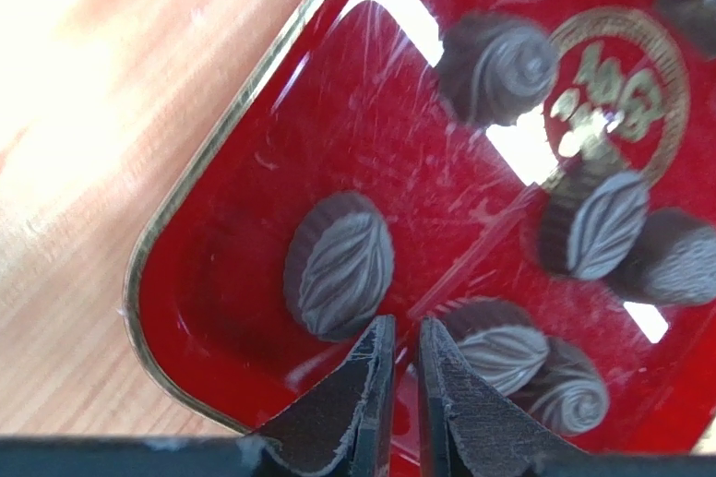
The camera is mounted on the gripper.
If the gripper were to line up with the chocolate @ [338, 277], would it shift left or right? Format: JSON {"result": "left"}
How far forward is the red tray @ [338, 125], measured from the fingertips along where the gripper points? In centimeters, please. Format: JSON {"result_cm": 3.8}
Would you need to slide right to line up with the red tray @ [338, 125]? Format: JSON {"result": false}
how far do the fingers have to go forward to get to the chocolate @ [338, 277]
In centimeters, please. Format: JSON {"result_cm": 0.7}
